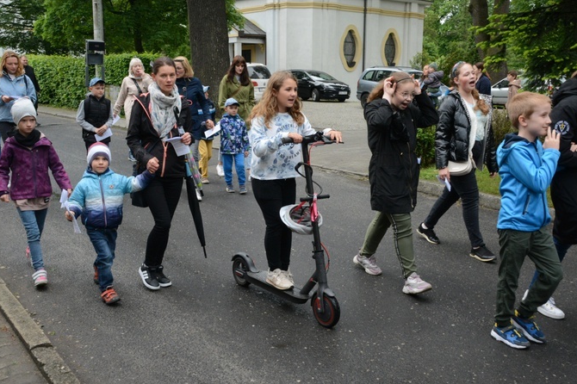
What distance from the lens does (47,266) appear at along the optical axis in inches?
243

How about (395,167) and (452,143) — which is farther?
(452,143)

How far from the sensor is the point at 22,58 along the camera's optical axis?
467 inches

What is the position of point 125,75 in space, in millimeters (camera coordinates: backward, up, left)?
(-23310, 4351, 6083)

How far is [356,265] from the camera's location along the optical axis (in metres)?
6.09

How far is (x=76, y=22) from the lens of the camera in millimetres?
26577

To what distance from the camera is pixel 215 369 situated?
409 centimetres

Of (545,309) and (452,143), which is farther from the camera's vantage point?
(452,143)

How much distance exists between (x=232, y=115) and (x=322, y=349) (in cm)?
582

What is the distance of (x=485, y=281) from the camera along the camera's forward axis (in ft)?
18.5

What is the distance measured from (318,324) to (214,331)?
0.79 meters

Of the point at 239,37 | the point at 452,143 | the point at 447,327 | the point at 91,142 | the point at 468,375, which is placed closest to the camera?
the point at 468,375

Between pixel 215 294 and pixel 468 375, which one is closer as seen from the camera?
pixel 468 375

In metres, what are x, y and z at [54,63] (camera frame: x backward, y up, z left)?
(-27.94, 5.75, 10.44)

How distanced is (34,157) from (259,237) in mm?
2609

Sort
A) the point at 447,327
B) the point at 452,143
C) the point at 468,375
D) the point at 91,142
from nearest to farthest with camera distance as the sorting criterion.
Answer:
the point at 468,375, the point at 447,327, the point at 452,143, the point at 91,142

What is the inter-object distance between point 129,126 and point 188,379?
2.29 meters

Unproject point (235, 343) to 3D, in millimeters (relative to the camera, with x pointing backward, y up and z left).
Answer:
(-4487, -1083, 379)

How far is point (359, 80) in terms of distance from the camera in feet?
86.2

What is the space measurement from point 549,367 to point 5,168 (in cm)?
464

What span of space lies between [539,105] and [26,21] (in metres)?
41.4

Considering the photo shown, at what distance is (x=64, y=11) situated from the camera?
26.0 metres

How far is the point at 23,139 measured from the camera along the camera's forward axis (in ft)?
18.1
